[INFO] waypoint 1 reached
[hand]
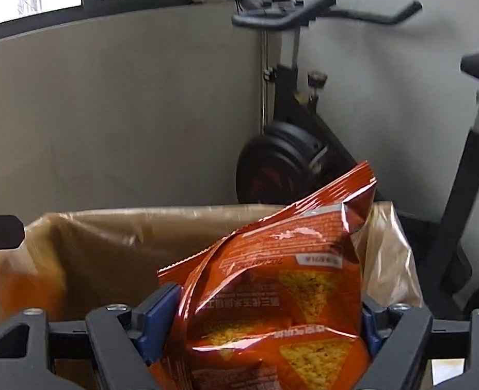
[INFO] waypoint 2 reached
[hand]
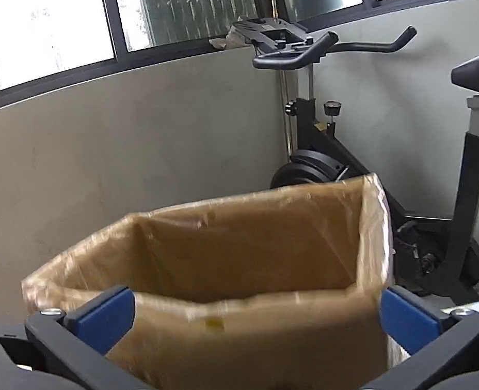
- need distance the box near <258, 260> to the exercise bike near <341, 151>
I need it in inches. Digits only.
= 31.0
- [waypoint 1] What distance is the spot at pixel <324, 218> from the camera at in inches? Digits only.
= 5.0
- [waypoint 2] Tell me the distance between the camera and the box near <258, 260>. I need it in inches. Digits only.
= 15.7
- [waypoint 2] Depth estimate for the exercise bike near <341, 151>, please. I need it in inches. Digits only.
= 43.6
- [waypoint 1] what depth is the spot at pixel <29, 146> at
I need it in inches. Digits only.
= 39.1
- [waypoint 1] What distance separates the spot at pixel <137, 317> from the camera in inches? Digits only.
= 3.9
